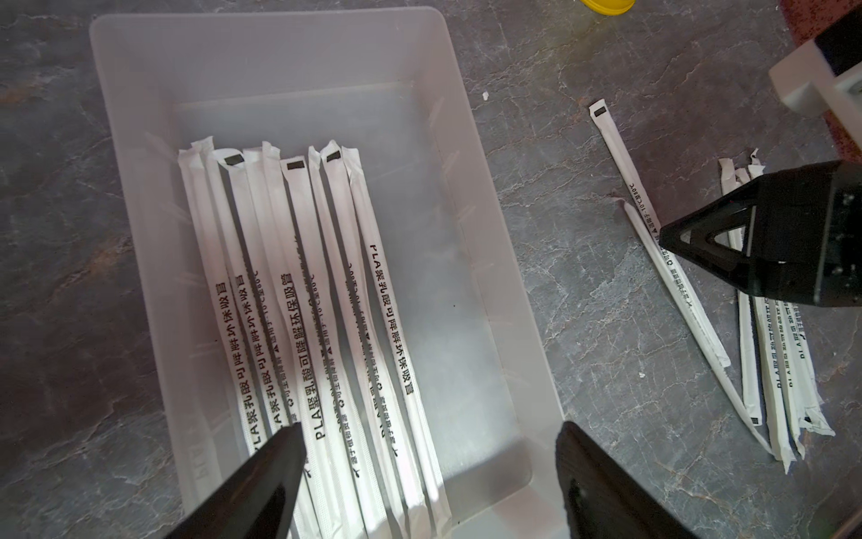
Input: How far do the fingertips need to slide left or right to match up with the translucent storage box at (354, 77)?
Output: From here, 0.050 m to the left.
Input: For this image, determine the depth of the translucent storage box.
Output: Around 0.210 m.
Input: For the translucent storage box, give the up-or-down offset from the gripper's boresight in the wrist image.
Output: 0.103 m up relative to the gripper axis.
